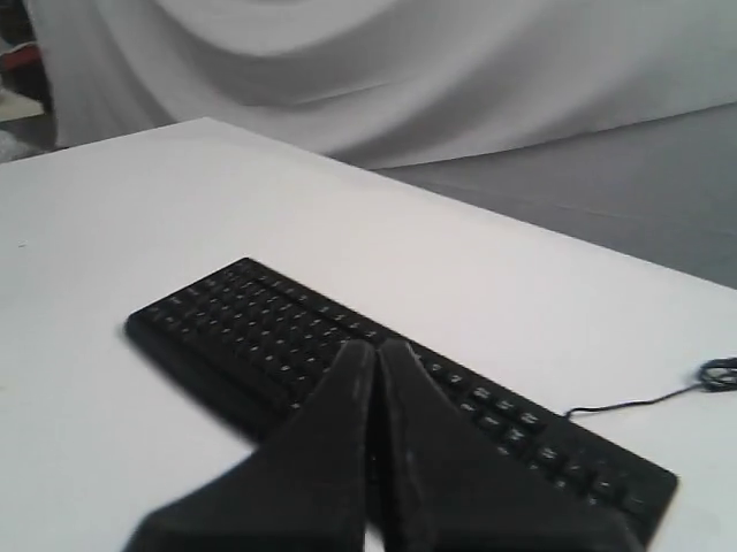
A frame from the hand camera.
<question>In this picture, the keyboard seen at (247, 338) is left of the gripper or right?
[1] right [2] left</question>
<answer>2</answer>
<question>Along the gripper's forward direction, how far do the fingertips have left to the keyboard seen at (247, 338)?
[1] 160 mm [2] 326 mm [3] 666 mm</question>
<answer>2</answer>
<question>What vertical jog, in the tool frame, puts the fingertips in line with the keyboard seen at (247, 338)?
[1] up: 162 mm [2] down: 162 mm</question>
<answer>2</answer>
